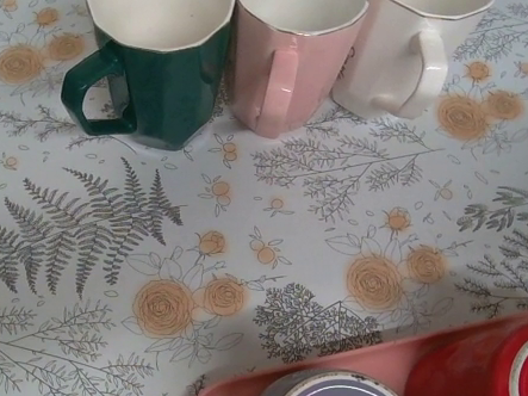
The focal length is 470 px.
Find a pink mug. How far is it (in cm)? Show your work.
Location: (298, 14)
Endpoints: (232, 55), (344, 59)
Span in the image = √((344 - 232)² + (59 - 55)²) = 112 px
True span ≈ 7.0 cm
Depth = focal length × true span / span in the image = 470 × 7.0 / 112 = 29.4 cm
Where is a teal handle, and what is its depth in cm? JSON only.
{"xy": [101, 65], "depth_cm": 25.4}
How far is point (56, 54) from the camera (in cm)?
38.2
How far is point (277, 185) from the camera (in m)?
0.348
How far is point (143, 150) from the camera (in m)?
0.353
